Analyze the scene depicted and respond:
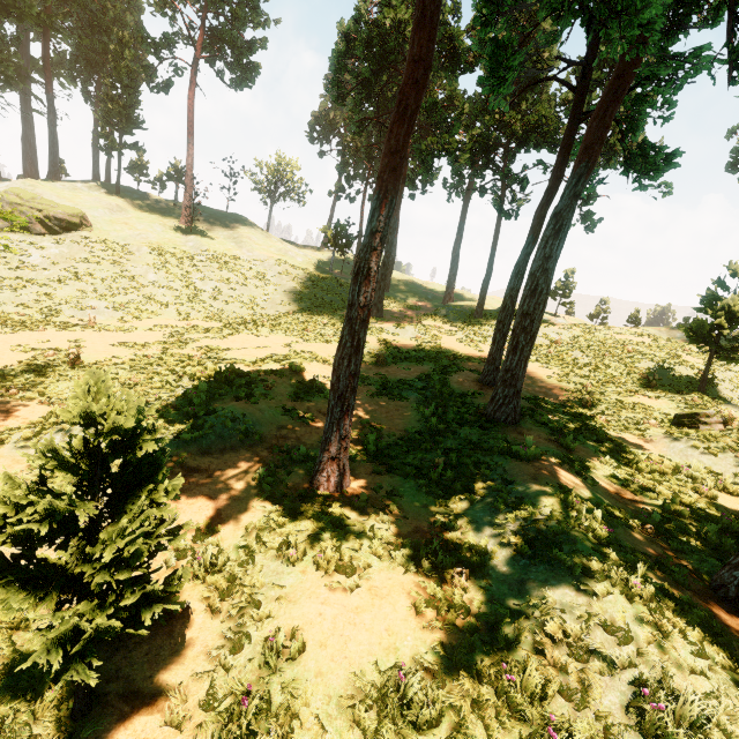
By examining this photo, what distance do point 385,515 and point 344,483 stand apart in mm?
1342

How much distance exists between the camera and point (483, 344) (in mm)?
25422

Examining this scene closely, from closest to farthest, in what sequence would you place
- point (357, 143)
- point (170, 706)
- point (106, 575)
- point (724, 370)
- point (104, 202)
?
point (106, 575)
point (170, 706)
point (724, 370)
point (104, 202)
point (357, 143)

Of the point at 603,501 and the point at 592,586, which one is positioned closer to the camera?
the point at 592,586

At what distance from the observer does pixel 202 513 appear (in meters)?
7.02

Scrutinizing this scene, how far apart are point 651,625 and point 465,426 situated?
277 inches

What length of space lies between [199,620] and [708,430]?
16518 mm

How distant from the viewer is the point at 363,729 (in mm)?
3889

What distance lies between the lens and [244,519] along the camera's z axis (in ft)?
23.0

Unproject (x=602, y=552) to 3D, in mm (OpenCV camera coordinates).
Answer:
(3611, 2840, 5734)

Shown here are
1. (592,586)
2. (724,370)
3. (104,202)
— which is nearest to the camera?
(592,586)

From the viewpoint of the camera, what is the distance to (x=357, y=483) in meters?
8.60

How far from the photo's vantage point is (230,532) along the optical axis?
6.64 m

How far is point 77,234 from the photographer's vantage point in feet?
101

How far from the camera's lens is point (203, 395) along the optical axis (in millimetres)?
11016

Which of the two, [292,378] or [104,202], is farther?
[104,202]

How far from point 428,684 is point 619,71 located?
14153 millimetres

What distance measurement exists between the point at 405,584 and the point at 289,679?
6.95 feet

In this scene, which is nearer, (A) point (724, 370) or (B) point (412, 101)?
(B) point (412, 101)

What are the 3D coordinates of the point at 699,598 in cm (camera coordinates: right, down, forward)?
(508, 354, 570)

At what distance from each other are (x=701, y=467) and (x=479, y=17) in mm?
12555

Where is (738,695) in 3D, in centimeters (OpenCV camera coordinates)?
(415, 367, 415)

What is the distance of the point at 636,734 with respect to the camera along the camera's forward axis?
3.80 m
